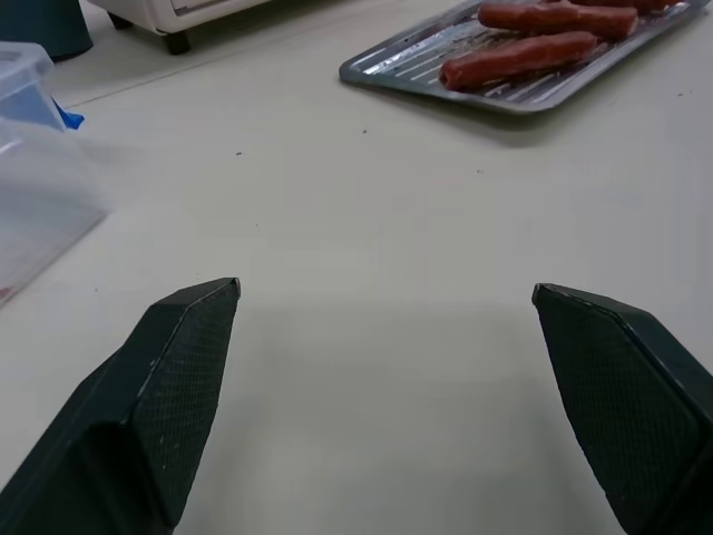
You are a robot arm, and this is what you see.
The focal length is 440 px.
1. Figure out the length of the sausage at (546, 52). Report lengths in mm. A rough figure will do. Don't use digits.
Eighty-seven millimetres
